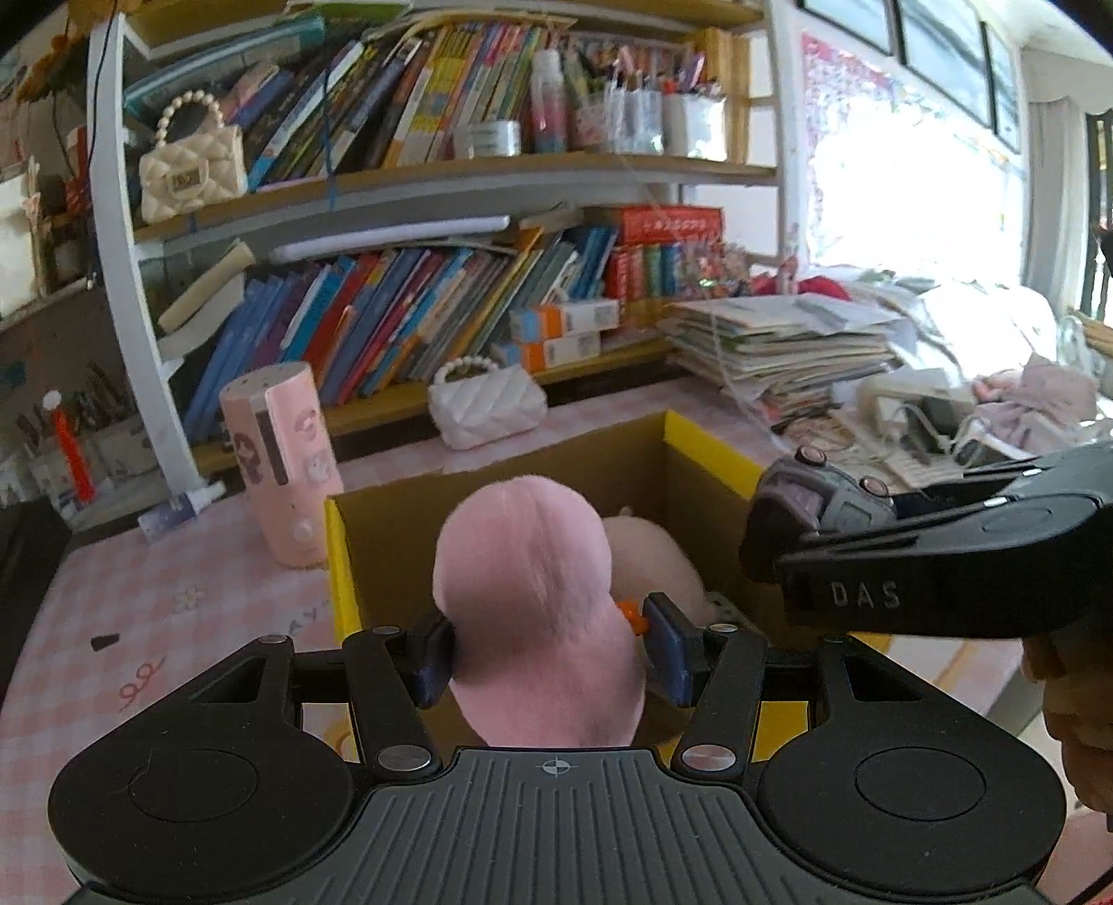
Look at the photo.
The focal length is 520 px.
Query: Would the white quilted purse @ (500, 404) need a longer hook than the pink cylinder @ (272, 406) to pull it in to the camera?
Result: yes
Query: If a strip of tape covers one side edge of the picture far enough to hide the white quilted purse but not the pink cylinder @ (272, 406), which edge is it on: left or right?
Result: right
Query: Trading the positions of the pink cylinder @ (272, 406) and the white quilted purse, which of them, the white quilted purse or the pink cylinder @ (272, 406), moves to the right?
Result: the pink cylinder
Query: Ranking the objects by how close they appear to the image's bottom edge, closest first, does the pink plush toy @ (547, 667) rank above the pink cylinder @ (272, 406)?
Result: yes
